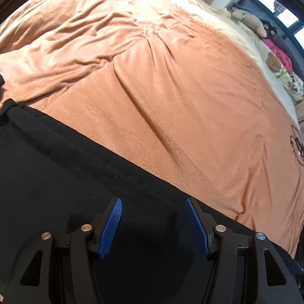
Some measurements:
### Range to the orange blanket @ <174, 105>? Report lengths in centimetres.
about 20.0 cm

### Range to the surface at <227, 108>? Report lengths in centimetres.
about 24.7 cm

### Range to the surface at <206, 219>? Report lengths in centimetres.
about 7.7 cm

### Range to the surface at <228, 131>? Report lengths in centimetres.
about 22.7 cm

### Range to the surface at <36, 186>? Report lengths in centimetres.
about 10.1 cm

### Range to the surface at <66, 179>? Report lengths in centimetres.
about 11.7 cm

